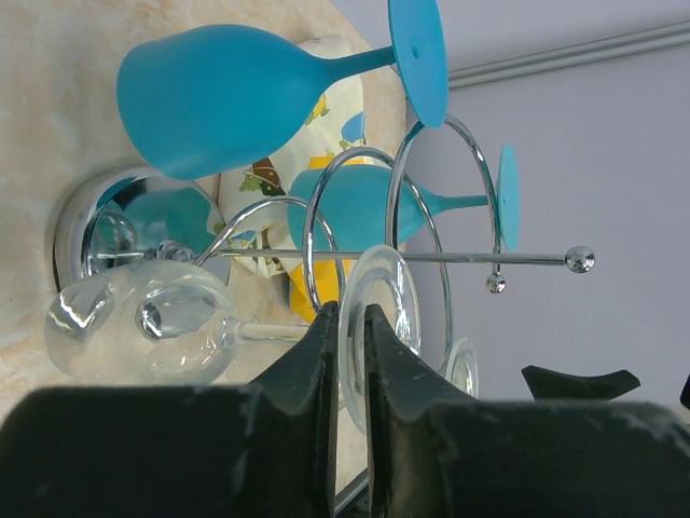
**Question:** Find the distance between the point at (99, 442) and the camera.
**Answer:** Around 3.2 centimetres

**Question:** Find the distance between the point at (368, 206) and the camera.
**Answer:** Around 30.6 centimetres

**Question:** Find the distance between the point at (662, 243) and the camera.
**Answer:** Around 69.5 centimetres

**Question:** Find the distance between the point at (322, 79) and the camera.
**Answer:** Around 21.7 centimetres

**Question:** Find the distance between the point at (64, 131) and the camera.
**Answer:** Around 27.9 centimetres

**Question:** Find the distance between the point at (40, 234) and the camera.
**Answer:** Around 26.6 centimetres

